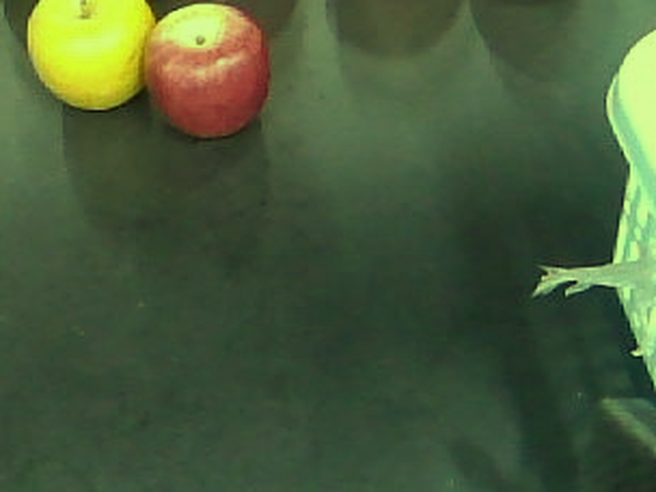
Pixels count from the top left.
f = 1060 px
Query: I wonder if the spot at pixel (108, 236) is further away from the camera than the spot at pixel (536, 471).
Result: yes
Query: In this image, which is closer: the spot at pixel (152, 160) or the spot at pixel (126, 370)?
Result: the spot at pixel (126, 370)
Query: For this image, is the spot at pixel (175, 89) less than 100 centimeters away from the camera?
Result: yes
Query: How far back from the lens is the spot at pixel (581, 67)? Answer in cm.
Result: 67.6 centimeters
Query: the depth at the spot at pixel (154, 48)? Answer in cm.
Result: 61.4 centimeters
